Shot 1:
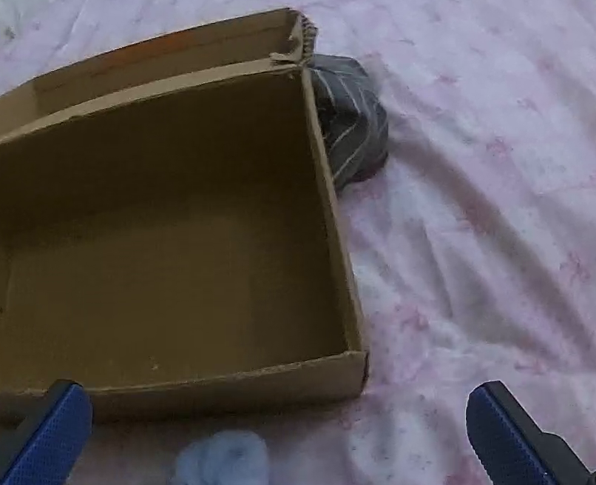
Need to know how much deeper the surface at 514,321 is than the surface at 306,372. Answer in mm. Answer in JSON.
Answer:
{"answer_mm": 80}
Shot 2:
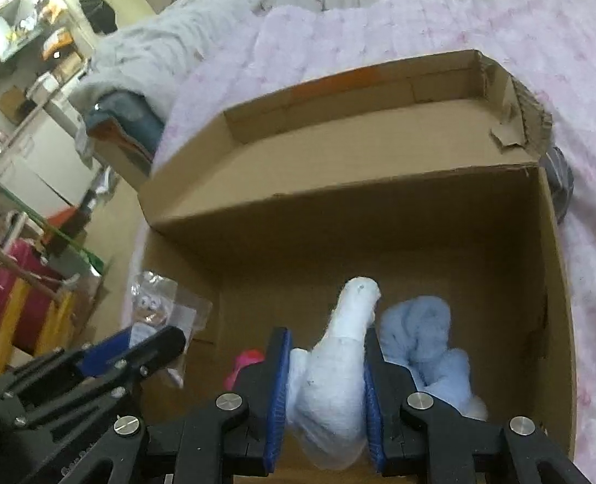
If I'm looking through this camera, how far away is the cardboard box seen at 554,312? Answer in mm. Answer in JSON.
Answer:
{"answer_mm": 131}
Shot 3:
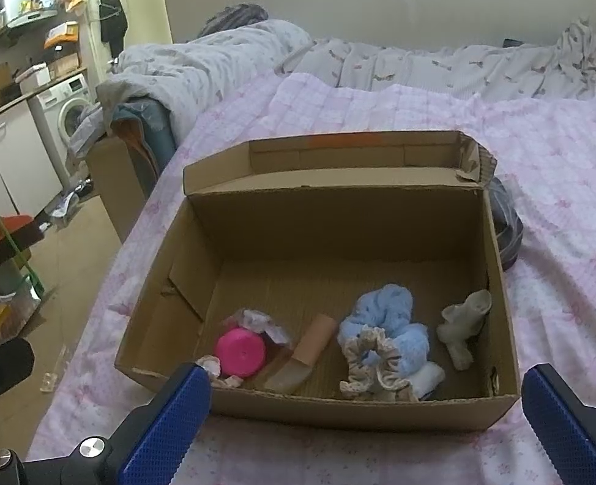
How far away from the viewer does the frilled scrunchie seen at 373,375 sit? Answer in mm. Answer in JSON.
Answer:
{"answer_mm": 259}
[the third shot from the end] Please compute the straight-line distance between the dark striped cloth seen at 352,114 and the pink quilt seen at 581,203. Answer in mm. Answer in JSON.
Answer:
{"answer_mm": 189}
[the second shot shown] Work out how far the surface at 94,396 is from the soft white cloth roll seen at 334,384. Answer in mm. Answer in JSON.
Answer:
{"answer_mm": 108}
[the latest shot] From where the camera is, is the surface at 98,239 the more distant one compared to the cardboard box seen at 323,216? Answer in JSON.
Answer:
{"answer": true}
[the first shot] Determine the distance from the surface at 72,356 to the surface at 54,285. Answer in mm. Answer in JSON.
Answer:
{"answer_mm": 69}
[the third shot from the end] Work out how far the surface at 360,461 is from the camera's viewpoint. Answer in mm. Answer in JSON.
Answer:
{"answer_mm": 211}
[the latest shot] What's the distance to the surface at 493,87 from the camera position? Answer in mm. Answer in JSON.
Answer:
{"answer_mm": 942}
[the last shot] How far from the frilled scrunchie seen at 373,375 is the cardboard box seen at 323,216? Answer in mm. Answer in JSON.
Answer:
{"answer_mm": 153}
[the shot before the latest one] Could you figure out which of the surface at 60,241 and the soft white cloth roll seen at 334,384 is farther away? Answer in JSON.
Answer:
{"answer": "surface at 60,241"}
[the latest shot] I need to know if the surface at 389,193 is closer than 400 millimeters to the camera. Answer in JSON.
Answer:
{"answer": true}
